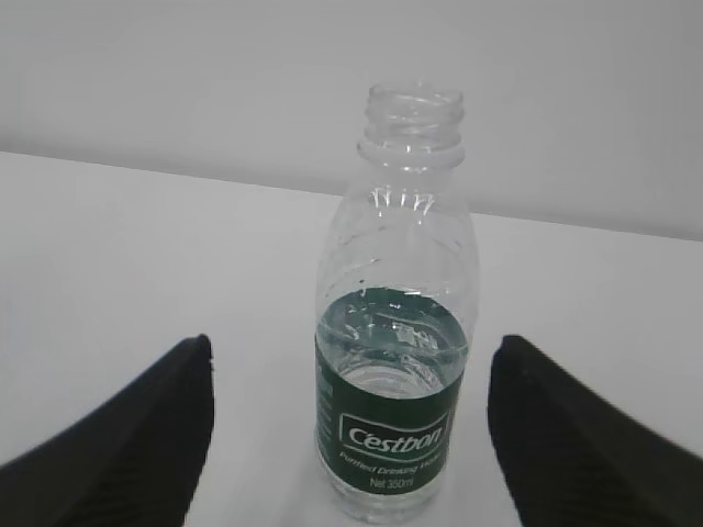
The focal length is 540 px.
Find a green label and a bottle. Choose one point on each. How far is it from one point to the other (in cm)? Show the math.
Green label: at (385, 445), depth: about 19.4 cm
Bottle: at (397, 301), depth: about 17.2 cm
Gap in the image plane: about 5.4 cm
Depth gap = 19.4 - 17.2 = 2.2 cm
Total distance = sqrt(gap in the image plane^2 + depth gap^2) = sqrt(5.4^2 + 2.2^2) = 5.8 cm
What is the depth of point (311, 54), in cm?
41.8
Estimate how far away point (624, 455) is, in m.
0.073
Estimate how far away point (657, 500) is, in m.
0.064
